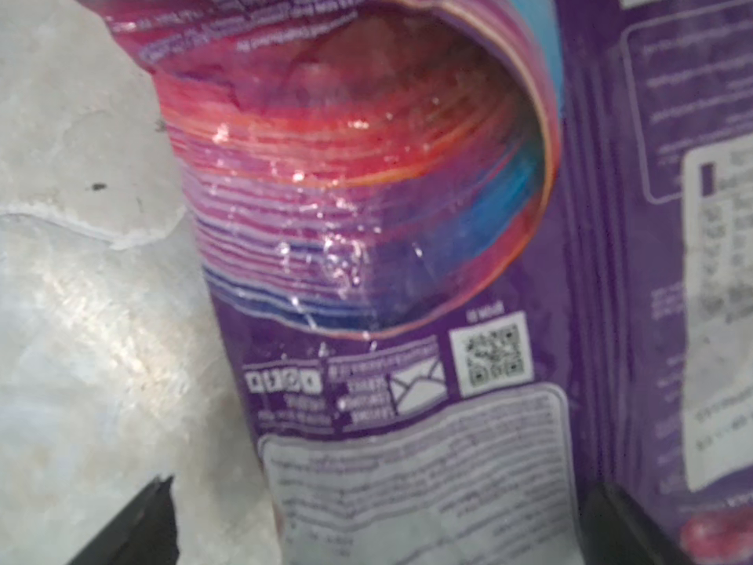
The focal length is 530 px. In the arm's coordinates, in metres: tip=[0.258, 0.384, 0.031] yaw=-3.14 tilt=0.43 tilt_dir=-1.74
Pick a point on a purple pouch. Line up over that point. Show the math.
Purple pouch: pixel (483, 270)
Spot straight below the gripper: (391, 513)
Offset right in the picture ~ 0.013 m
Offset up in the picture ~ 0.043 m
Picture right, in the arm's axes = (cos(yaw), sin(yaw)) = (cos(-3.14), sin(-3.14)) = (-1.000, -0.002)
Picture up, in the arm's axes = (-sin(yaw), cos(yaw)) = (0.002, -1.000)
Move = offset right * picture right + offset up * picture up = 0.013 * (-1.000, -0.002) + 0.043 * (0.002, -1.000) = (-0.013, -0.043) m
Goal = tip + move = (0.258, 0.384) + (-0.013, -0.043) = (0.245, 0.341) m
Length of the move = sqrt((-0.013)**2 + (-0.043)**2) = 0.045 m
Already lined up (within 0.02 m)? 0.045 >= 0.02, so no
